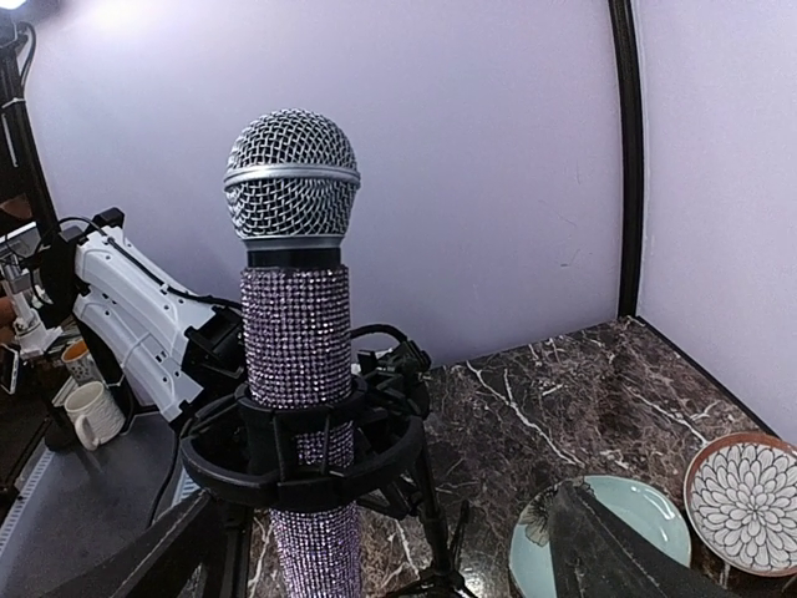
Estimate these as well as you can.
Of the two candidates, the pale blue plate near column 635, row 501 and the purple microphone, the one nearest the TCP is the purple microphone.
